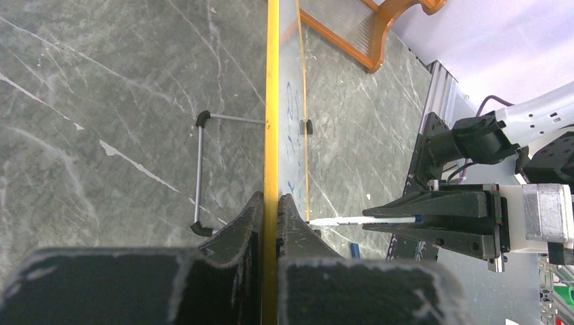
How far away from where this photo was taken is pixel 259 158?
16.06 inches

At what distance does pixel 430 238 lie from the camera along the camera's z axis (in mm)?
292

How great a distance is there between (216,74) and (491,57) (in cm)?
68.1

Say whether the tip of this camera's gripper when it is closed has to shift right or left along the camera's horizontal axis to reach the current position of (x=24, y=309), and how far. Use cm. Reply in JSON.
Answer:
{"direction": "left", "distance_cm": 2.1}

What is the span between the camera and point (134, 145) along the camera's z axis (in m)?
0.328

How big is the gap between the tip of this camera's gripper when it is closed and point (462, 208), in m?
0.210

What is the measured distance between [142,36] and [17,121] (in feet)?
0.552

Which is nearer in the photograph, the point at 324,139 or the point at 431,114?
the point at 324,139

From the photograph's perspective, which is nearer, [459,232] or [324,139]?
[459,232]

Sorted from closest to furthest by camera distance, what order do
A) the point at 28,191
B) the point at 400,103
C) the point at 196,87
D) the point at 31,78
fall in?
the point at 28,191, the point at 31,78, the point at 196,87, the point at 400,103

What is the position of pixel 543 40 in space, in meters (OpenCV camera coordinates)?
(0.566, -0.271, 0.635)

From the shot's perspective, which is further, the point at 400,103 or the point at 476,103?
the point at 476,103

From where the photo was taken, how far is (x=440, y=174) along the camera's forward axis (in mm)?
615

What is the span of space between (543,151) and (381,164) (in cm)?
23.7

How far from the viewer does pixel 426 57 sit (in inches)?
30.14

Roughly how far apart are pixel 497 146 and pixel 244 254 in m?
0.566

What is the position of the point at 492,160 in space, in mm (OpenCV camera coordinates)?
(366, -6, 512)

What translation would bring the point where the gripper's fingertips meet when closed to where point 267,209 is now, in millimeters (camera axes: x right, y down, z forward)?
(-1, 0, -33)

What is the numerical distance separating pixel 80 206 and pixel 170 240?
9.4cm

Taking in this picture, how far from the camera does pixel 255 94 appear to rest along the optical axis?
0.434 m

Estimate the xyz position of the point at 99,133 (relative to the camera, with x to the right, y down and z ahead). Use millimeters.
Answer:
(-201, -33, 313)

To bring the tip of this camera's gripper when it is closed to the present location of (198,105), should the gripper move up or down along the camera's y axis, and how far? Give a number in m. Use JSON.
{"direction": "up", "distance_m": 0.094}

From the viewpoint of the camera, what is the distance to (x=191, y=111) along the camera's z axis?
14.76 inches

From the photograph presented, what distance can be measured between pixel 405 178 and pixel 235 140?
0.349m

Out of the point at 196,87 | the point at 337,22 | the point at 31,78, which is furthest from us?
the point at 337,22

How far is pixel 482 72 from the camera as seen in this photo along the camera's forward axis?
2.430 ft

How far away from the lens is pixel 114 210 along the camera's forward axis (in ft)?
0.989
